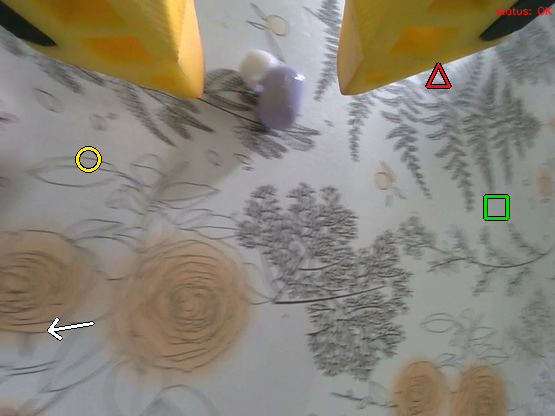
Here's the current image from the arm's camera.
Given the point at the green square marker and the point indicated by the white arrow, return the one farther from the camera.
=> The point at the green square marker.
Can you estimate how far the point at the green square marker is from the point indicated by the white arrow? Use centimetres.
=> Around 19.7 cm.
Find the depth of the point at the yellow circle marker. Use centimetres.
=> Around 9.5 cm.
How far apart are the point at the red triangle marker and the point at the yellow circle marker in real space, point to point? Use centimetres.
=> Around 15.8 cm.
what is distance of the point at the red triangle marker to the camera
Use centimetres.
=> Around 16.4 cm.
